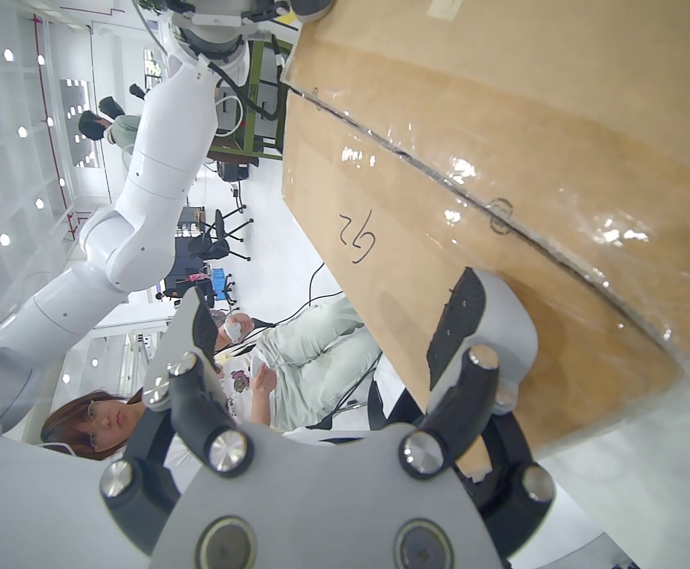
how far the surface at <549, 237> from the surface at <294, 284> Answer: 86.5 inches.
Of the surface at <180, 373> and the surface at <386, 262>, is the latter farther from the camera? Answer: Yes.
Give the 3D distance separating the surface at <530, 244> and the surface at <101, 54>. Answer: 271.8 inches.
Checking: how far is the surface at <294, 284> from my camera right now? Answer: 87.9 inches.
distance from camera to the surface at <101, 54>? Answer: 157.8 inches.
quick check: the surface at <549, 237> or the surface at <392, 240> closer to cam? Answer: The surface at <549, 237>.
